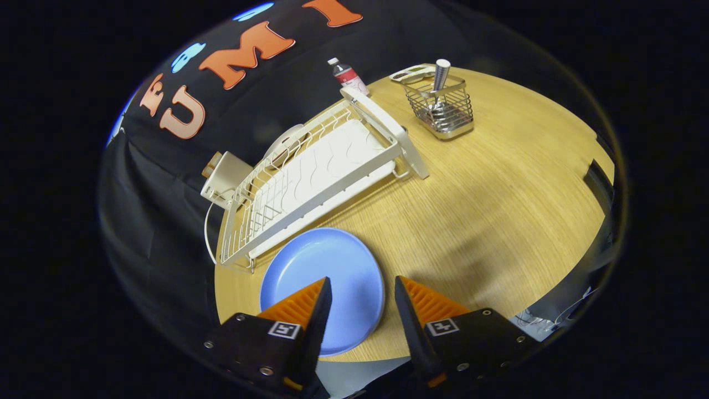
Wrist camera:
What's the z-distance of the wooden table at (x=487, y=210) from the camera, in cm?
approx. 14.5 centimeters
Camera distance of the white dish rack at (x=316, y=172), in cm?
approx. 35.7 centimeters
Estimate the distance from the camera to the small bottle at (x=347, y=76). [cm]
approx. 36.5 centimeters
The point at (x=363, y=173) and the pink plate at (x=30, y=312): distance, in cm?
pink plate not visible
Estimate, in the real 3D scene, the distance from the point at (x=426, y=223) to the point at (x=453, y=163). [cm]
approx. 9.6 centimeters
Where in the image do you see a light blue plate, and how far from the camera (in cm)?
(x=345, y=260), 19.8 centimeters
